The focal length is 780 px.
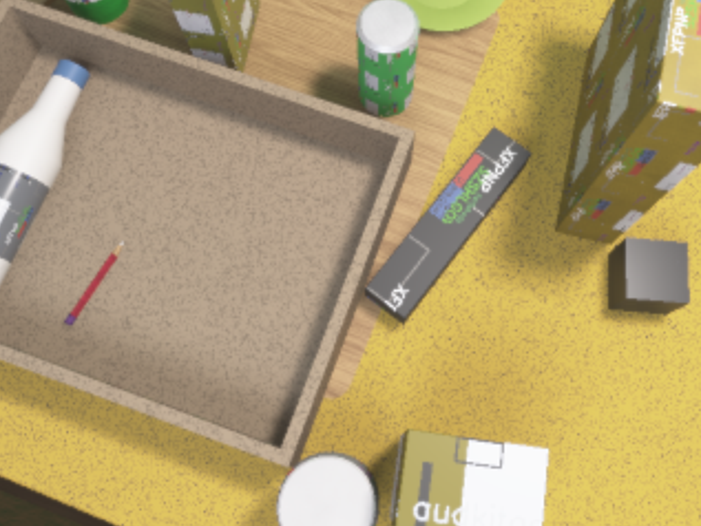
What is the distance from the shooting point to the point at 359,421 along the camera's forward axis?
692mm

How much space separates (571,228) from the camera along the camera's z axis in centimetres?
70.7

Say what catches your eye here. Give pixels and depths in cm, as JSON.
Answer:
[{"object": "box", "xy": [469, 491], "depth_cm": 51.0}, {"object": "block", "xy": [649, 277], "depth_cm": 65.9}, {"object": "bottle", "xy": [7, 193], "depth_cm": 69.1}, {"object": "can", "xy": [385, 56], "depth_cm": 64.0}]

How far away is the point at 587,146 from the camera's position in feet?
2.149

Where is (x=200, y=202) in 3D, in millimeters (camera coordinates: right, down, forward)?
(-141, -58, 743)

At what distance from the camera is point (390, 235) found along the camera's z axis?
73.2 cm

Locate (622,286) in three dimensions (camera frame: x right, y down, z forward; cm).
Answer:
(23.9, 2.0, 66.9)

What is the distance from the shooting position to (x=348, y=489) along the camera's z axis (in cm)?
57.2

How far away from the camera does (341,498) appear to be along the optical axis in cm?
57.0

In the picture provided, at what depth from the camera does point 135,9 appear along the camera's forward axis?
0.799 m

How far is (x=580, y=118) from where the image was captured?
2.374ft
